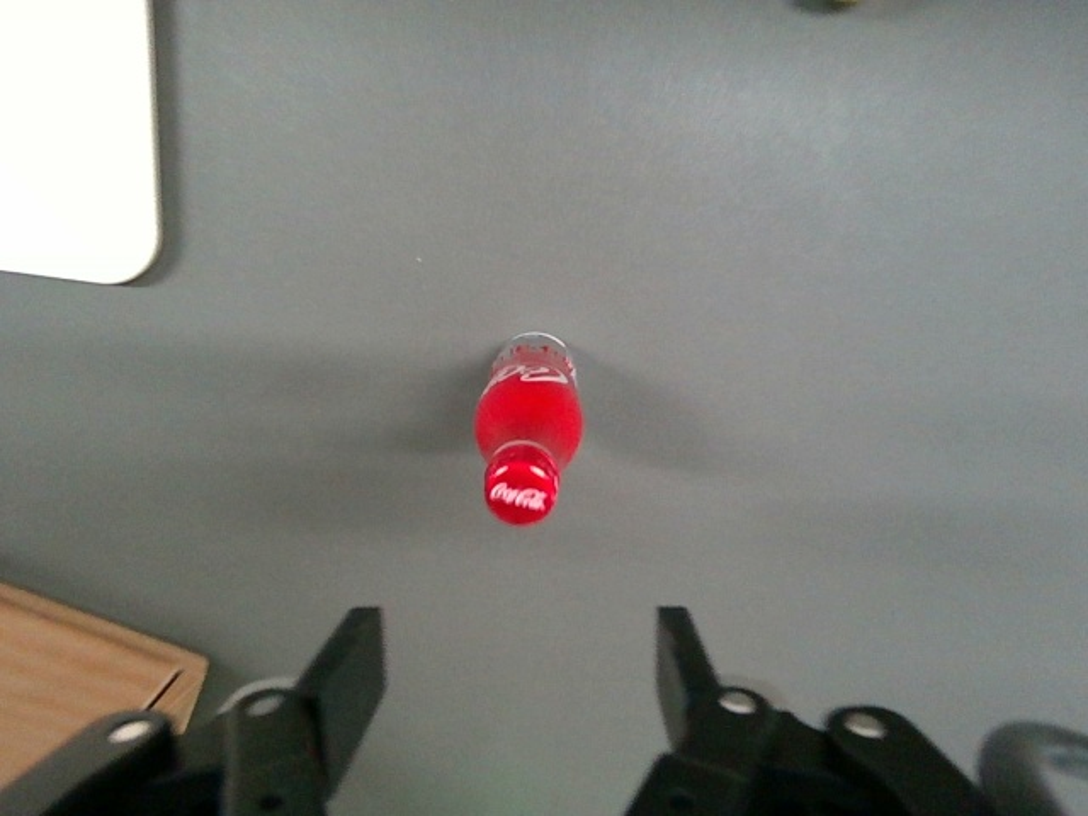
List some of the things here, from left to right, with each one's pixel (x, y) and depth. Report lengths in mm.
- wooden box: [63, 668], 417 mm
- red coca-cola bottle: [529, 419], 272 mm

